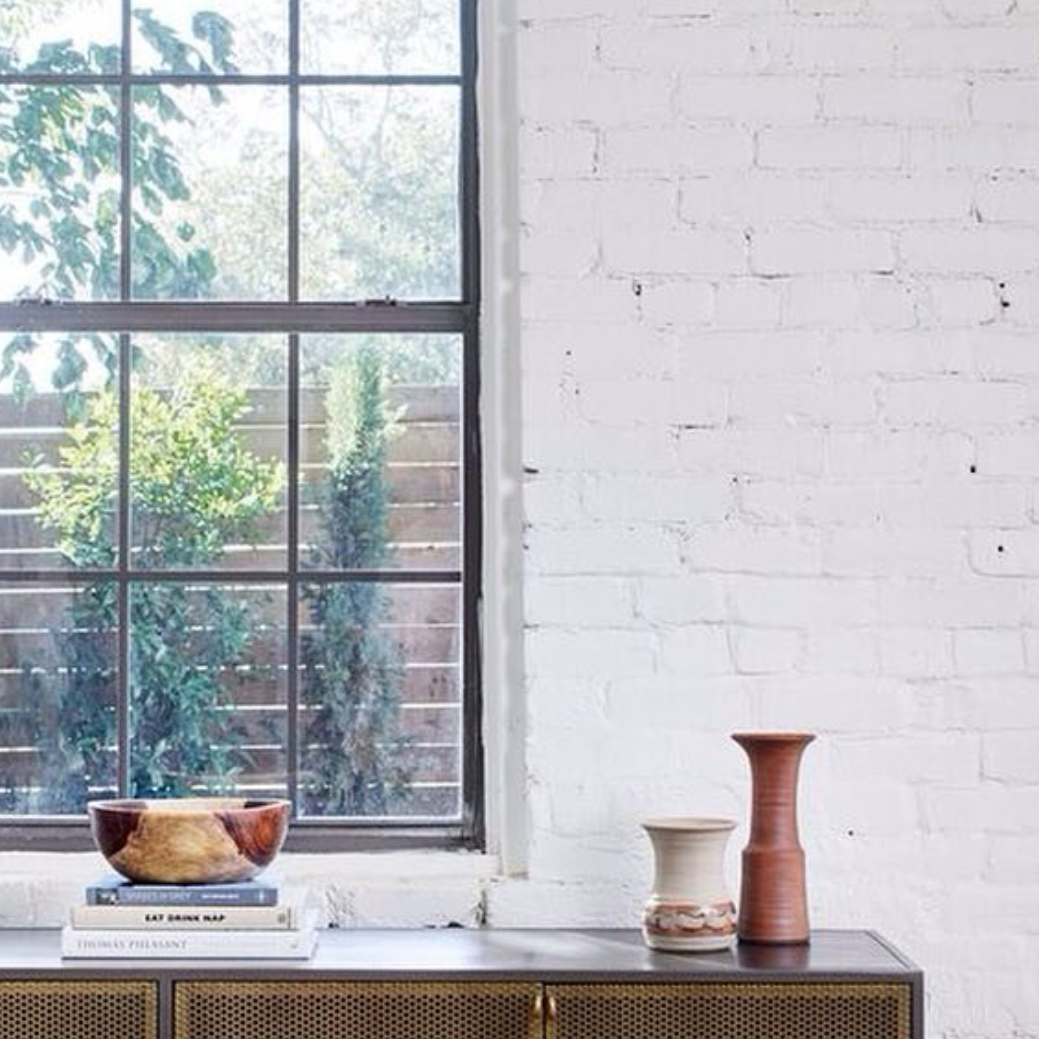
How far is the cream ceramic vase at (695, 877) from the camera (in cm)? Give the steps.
Edges: (689, 817), (689, 952)
True size ≈ 19.0 cm
Apparent size = 952 - 817 = 135 px
Focal length ≈ 2430 px
Depth = focal length · true size / apparent size = 2430 · 19.0 / 135 = 342.0 cm
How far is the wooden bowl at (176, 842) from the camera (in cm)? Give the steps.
Edges: (90, 826), (289, 826)
True size ≈ 28.2 cm
Apparent size = 289 - 90 = 199 px
Depth = focal length · true size / apparent size = 2430 · 28.2 / 199 = 344.4 cm
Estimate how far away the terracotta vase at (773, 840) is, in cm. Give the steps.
Edges: (773, 732), (773, 950)
True size ≈ 31.1 cm
Apparent size = 950 - 732 = 218 px
Depth = focal length · true size / apparent size = 2430 · 31.1 / 218 = 346.7 cm
